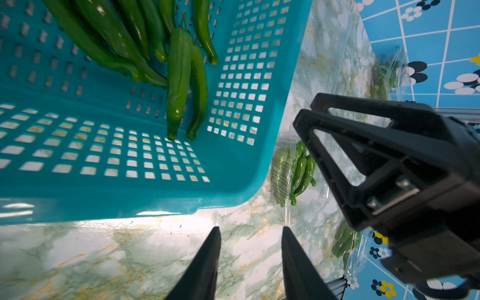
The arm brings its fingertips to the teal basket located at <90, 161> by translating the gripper 4 inches left, 1 inch up and 1 inch forward.
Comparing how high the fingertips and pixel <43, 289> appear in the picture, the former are higher.
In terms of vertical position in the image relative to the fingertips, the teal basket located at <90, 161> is further up.
